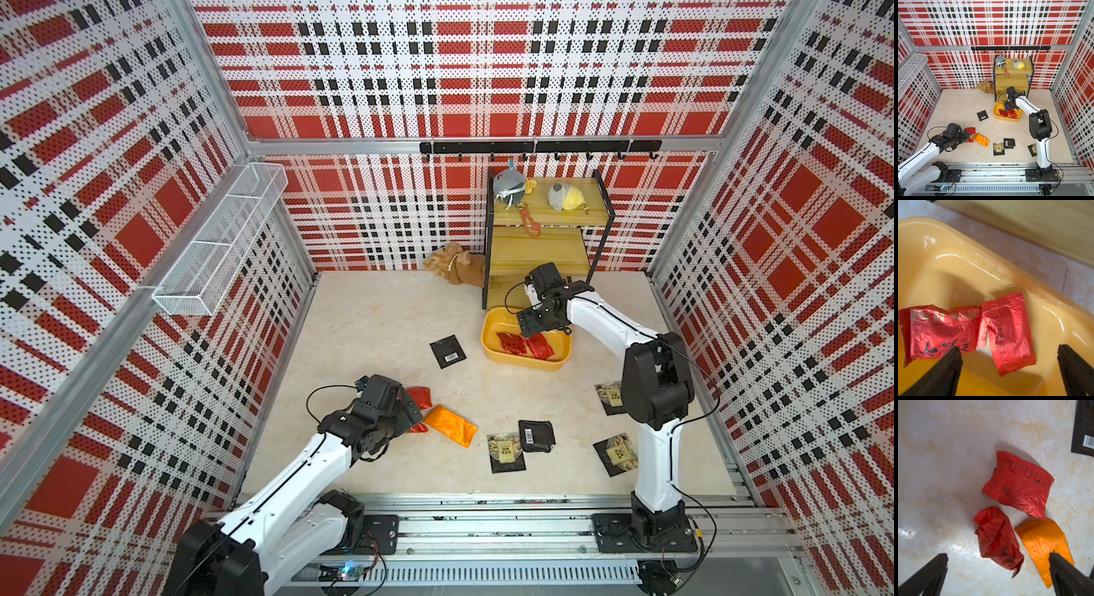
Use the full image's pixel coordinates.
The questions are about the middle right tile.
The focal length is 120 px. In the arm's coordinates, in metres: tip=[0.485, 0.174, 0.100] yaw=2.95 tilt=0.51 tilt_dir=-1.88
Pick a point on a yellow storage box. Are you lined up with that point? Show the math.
Yellow storage box: at (909, 226)
Where the gripper would land: (1006, 331)
Offset right in the picture: about -0.091 m
Offset up in the picture: about 0.102 m
Picture right, in the arm's axes = (cos(yaw), sin(yaw)) = (cos(2.95), sin(2.95)) = (-0.982, 0.190)
Picture up, in the arm's axes = (-sin(yaw), cos(yaw)) = (-0.190, -0.982)
Move = offset right * picture right + offset up * picture up = -0.091 * (-0.982, 0.190) + 0.102 * (-0.190, -0.982) = (0.070, -0.117) m
Goal = tip + move = (0.485, 0.174) + (0.070, -0.117) = (0.555, 0.057) m
Length of the move = sqrt(0.070^2 + (-0.117)^2) = 0.136 m
Lined up (within 0.02 m)? 0.136 >= 0.02, so no
